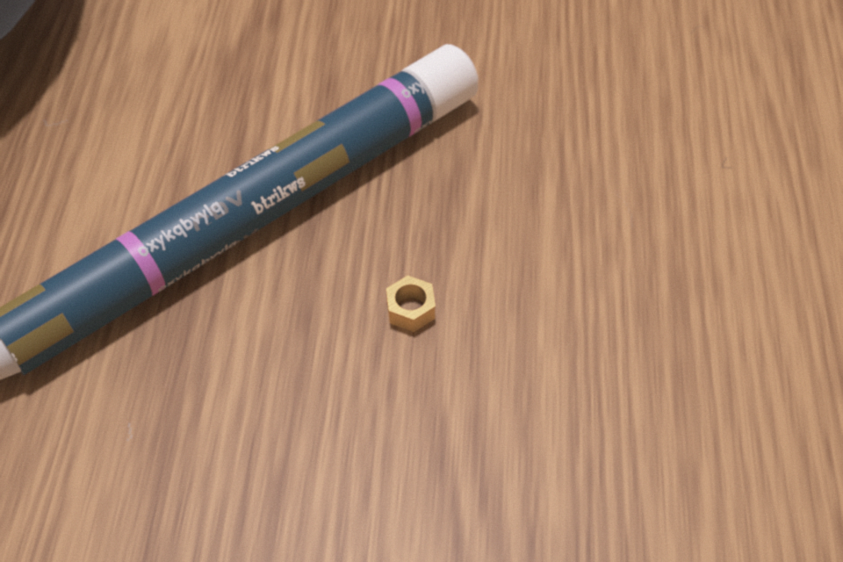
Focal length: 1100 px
> camera distance: pixel 63,284 less than pixel 428,118? Answer yes or no.
yes
> Checking: how far is pixel 41,216 from the nut at 407,291 (metres)? Just the number.
0.085
> Guess how far pixel 8,318 is from the lens. In metres, please. Just the number.
0.214
> I'd like the distance from the camera to the nut at 407,291. In metres, please. Just the number.
0.231
> How far back from the lens is pixel 729,233 (metres)? Just the number.
0.243
